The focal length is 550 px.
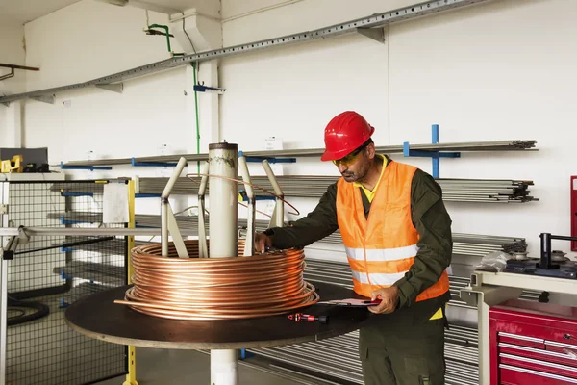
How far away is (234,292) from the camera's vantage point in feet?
5.66

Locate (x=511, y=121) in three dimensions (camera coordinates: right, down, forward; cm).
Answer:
(133, -42, 331)

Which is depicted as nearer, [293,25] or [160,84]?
[293,25]

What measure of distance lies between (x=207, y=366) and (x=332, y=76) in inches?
97.0

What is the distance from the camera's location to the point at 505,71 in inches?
131

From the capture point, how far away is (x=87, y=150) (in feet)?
22.0

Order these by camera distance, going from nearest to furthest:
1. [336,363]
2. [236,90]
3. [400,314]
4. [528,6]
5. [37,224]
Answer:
[400,314]
[528,6]
[336,363]
[236,90]
[37,224]

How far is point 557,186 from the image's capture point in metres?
3.13

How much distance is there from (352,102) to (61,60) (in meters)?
4.64

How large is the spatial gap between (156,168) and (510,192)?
379 cm

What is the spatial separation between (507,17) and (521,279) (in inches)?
64.5

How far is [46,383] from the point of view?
163 inches

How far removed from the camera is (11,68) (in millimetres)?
7582

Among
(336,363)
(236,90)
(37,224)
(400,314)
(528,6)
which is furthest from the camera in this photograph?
(37,224)

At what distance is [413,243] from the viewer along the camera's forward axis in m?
2.14

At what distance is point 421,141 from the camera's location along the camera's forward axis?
12.2 ft

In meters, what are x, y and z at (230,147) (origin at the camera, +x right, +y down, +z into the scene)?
(-0.19, -0.15, 1.83)

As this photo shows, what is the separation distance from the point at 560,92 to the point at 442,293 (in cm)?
161

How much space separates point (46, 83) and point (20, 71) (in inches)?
25.9

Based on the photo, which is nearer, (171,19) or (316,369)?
(316,369)

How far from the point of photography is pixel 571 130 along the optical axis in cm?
307

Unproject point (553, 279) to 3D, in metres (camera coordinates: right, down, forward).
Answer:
(1.17, 0.38, 2.45)

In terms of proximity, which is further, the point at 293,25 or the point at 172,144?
the point at 172,144
